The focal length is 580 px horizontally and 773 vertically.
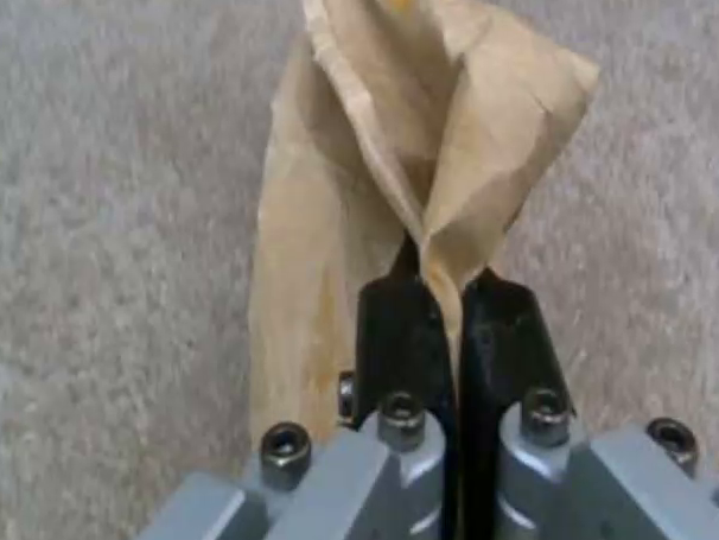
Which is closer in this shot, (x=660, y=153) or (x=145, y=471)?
(x=145, y=471)

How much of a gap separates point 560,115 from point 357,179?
0.047 metres

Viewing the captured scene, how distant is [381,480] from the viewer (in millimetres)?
76

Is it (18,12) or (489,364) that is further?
(18,12)

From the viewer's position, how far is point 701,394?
6.62 inches

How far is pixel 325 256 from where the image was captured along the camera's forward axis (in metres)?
0.135

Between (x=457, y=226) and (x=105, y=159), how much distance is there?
4.55 inches

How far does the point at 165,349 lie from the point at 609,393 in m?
0.125

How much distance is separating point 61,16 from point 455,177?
0.153 metres

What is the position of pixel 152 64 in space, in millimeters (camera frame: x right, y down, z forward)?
(-67, -50, 191)

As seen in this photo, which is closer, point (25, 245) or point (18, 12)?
point (25, 245)

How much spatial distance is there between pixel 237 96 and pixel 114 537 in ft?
0.346

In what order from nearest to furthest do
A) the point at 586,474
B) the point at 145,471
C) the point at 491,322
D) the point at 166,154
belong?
the point at 586,474
the point at 491,322
the point at 145,471
the point at 166,154

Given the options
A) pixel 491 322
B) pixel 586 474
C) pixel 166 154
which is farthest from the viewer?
pixel 166 154

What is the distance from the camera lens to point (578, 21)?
226 millimetres

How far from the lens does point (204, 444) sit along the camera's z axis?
146mm

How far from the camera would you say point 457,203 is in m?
0.110

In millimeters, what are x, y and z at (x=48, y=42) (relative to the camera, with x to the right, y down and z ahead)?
(-100, -55, 189)

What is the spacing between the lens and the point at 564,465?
0.084 m

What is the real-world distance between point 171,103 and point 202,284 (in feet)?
0.168

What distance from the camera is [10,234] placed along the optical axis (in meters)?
0.162

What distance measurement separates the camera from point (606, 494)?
75 millimetres

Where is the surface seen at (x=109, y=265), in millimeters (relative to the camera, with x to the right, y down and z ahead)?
(-69, -1, 162)
